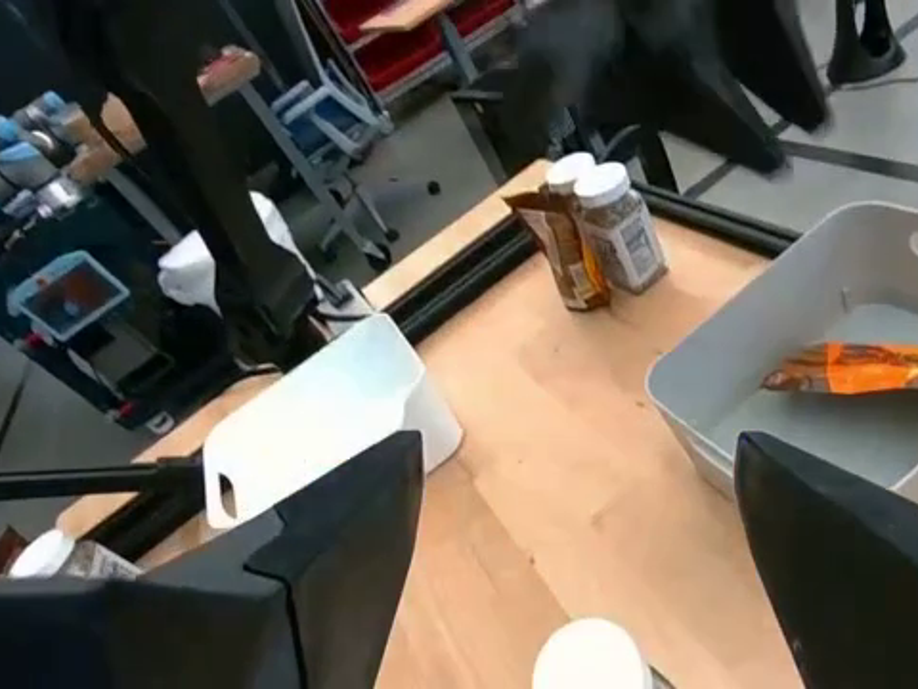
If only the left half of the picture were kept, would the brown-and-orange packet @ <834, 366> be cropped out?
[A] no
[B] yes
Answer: [B] yes
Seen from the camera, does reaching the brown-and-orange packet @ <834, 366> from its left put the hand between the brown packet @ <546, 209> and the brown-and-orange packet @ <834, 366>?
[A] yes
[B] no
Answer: [A] yes
